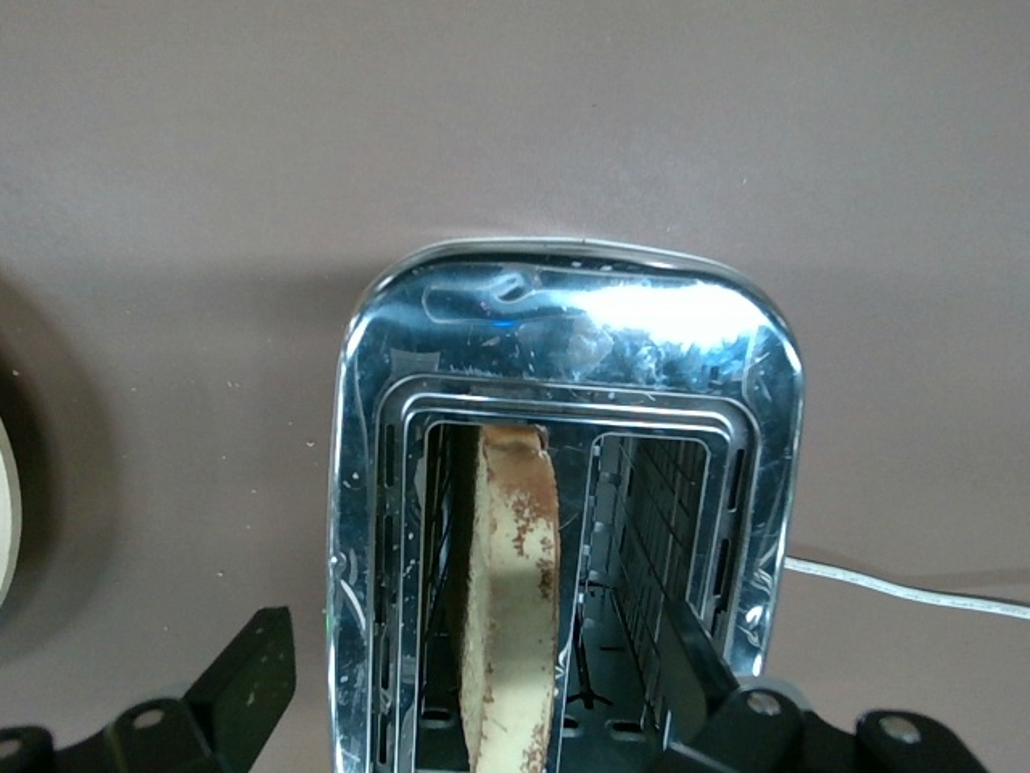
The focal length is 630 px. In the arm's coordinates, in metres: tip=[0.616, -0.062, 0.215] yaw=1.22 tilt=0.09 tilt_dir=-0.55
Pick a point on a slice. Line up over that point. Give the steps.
Slice: pixel (509, 624)
Spot straight below the gripper: (478, 610)
Offset right in the picture ≈ 0.009 m
Offset up in the picture ≈ -0.002 m
Picture right, in the arm's axes = (cos(yaw), sin(yaw)) = (cos(1.22), sin(1.22)) = (0.344, 0.939)
Picture up, in the arm's axes = (-sin(yaw), cos(yaw)) = (-0.939, 0.344)
Move = offset right × picture right + offset up × picture up = 0.009 × (0.344, 0.939) + (-0.002) × (-0.939, 0.344) = (0.005, 0.008) m
Goal = tip + move = (0.616, -0.062) + (0.005, 0.008) = (0.621, -0.054) m
Distance to move = √(0.005² + 0.008²) = 0.009 m
Already lined up (within 0.02 m)? 0.009 < 0.02, so yes
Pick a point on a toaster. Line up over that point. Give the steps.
Toaster: pixel (652, 366)
Spot straight below the gripper: (478, 610)
Offset right in the picture ≈ 0.051 m
Offset up in the picture ≈ 0.060 m
Picture right, in the arm's axes = (cos(yaw), sin(yaw)) = (cos(1.22), sin(1.22)) = (0.344, 0.939)
Picture up, in the arm's axes = (-sin(yaw), cos(yaw)) = (-0.939, 0.344)
Move = offset right × picture right + offset up × picture up = 0.051 × (0.344, 0.939) + 0.060 × (-0.939, 0.344) = (-0.039, 0.069) m
Goal = tip + move = (0.616, -0.062) + (-0.039, 0.069) = (0.577, 0.007) m
Distance to move = √((-0.039)² + 0.069²) = 0.079 m
Already lined up (within 0.02 m)? 0.079 ≥ 0.02, so no
